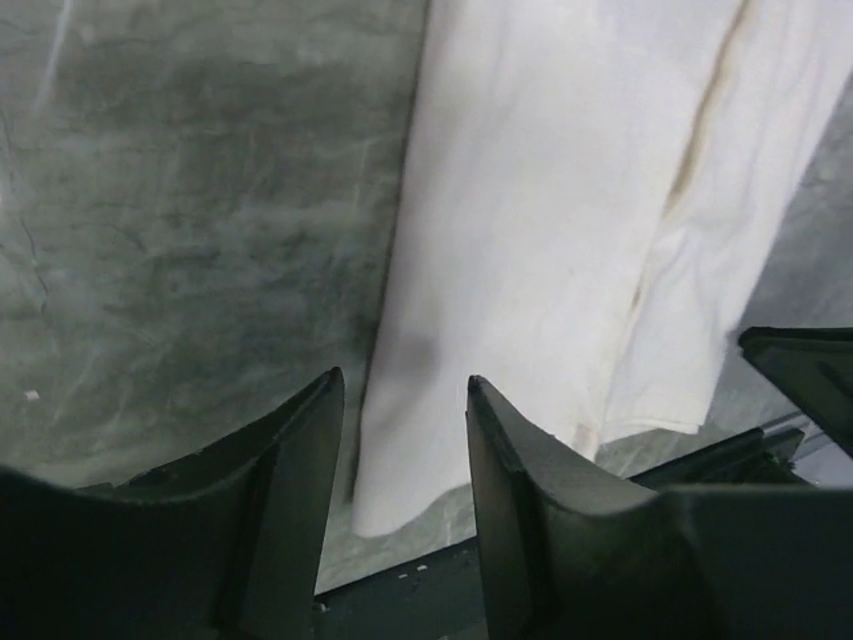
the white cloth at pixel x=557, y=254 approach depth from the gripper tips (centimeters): 7.5
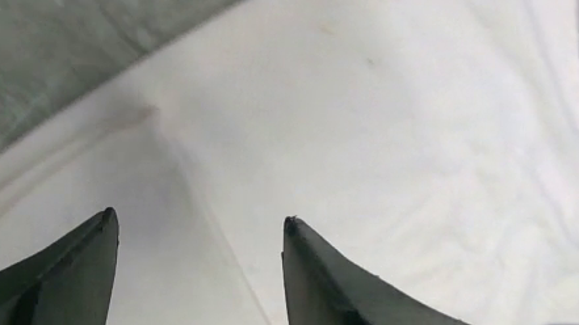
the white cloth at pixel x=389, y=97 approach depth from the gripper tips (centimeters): 12.5
